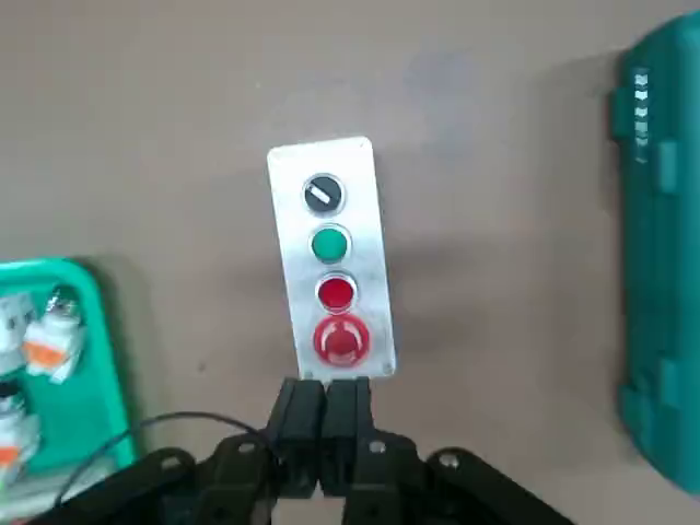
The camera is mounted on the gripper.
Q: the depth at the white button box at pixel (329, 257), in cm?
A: 28.4 cm.
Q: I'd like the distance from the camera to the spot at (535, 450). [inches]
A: 15.4 in.
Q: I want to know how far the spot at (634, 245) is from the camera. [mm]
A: 333 mm.
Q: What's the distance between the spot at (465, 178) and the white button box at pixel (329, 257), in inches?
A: 5.6 in.
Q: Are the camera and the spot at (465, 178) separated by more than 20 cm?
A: Yes.
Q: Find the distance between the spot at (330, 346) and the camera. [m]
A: 0.281 m.
